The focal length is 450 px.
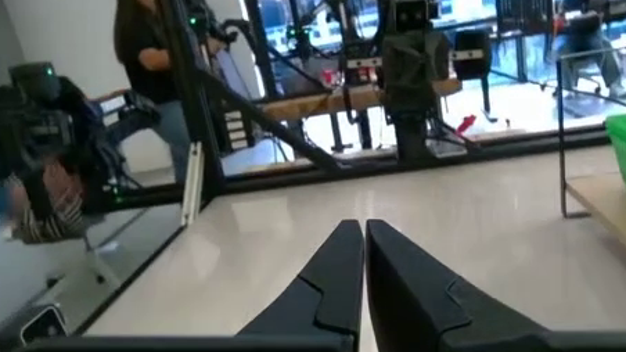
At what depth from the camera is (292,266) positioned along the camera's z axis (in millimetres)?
521

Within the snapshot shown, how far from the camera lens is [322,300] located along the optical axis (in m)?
0.068

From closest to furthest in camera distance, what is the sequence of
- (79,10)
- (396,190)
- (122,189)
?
(396,190)
(122,189)
(79,10)

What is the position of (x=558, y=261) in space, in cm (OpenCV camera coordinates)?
(23.6, 8.2, 42.5)

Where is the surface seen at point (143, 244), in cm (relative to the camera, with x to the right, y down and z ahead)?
(-24.6, 10.0, 67.0)

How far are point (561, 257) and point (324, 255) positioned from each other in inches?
16.66

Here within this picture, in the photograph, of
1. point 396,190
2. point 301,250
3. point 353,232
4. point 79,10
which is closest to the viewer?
point 353,232

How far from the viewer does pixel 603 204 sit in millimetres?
426

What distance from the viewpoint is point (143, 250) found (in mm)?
653

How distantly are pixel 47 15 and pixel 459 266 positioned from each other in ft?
12.559

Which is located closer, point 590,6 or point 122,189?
point 122,189

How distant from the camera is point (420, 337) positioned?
0.070m

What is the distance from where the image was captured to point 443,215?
1.866 ft

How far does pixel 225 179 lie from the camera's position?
2.688 feet

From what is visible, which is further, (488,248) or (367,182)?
(367,182)

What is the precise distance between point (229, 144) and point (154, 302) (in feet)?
1.265

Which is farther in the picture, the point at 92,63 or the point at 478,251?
the point at 92,63

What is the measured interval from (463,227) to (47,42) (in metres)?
3.774

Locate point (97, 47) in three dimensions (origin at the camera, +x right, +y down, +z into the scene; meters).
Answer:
(-1.598, -0.952, 3.412)

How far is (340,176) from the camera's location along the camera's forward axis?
2.524 feet

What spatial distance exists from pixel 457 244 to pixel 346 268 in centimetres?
44.3

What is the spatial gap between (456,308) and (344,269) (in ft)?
0.067

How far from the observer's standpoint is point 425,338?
0.067 m
